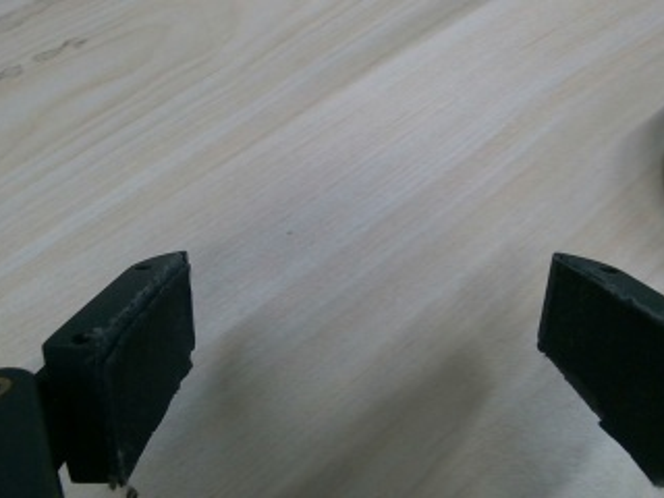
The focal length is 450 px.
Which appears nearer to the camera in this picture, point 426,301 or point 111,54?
point 426,301

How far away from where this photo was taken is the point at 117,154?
0.140 metres

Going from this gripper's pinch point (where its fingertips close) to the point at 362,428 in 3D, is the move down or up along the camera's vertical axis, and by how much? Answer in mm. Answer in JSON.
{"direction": "down", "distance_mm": 37}

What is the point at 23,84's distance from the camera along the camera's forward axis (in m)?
0.150

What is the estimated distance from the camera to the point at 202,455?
0.108 meters

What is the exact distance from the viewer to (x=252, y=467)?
0.353 feet

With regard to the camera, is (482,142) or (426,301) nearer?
(426,301)

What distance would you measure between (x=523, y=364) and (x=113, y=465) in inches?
3.85

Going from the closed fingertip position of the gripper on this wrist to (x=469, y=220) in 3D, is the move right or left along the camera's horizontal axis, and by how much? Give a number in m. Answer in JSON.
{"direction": "right", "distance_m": 0.032}

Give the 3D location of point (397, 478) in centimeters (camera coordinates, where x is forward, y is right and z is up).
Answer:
(10.7, 1.6, -5.5)

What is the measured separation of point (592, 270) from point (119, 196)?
0.125 m

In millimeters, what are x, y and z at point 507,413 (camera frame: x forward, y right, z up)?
(113, 44, -42)

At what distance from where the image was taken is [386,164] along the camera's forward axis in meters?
0.140

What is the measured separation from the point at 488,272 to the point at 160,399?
0.298ft

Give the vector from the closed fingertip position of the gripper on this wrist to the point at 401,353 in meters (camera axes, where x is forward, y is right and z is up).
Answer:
(0.005, 0.010, -0.020)

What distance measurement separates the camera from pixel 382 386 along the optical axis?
11.5 centimetres

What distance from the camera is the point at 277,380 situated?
115mm

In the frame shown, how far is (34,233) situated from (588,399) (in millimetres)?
145

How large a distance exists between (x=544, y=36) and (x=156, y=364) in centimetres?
16.8

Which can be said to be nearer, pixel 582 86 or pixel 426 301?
pixel 426 301

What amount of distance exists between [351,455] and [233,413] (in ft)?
0.101

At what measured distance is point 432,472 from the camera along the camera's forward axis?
0.354 ft

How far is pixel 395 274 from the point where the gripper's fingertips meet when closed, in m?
0.016

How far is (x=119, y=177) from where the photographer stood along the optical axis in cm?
13.7

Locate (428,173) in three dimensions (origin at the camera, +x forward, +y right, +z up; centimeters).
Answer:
(13.9, 3.0, 2.3)
